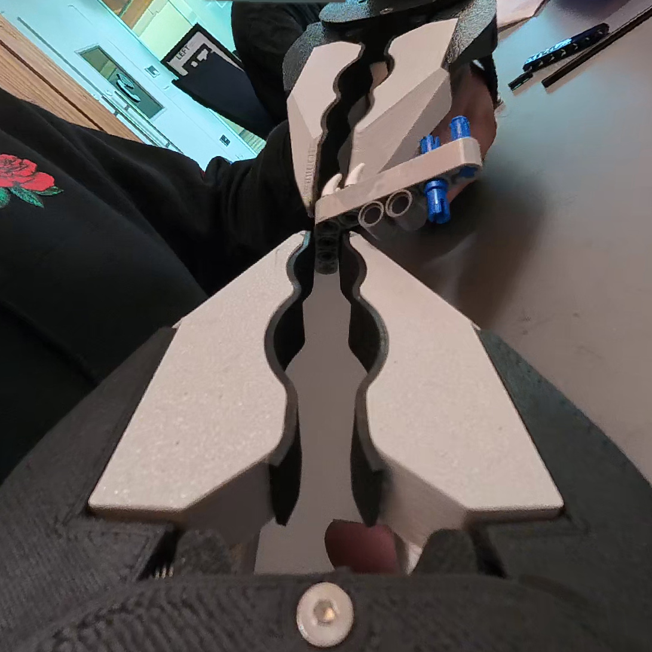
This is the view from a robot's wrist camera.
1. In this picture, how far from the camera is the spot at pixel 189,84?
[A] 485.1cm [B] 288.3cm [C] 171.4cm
C
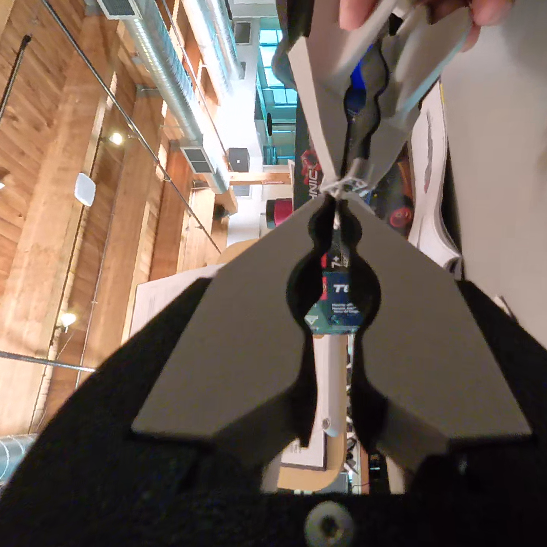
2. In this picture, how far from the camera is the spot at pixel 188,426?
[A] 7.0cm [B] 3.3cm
A
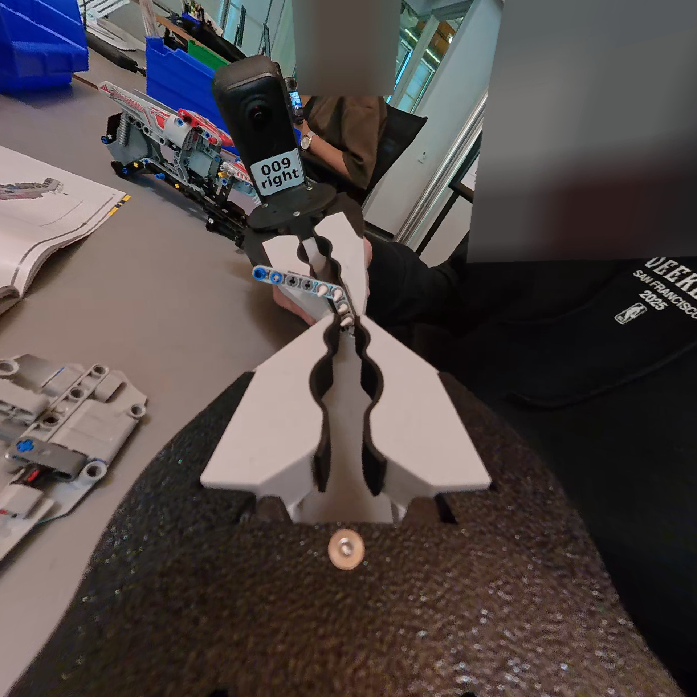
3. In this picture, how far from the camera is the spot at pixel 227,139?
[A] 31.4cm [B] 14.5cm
A
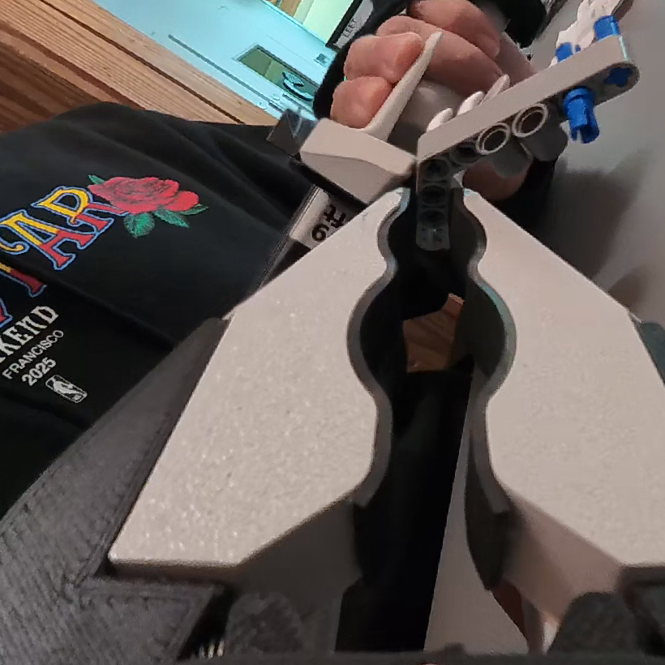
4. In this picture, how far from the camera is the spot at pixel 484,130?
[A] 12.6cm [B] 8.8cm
A
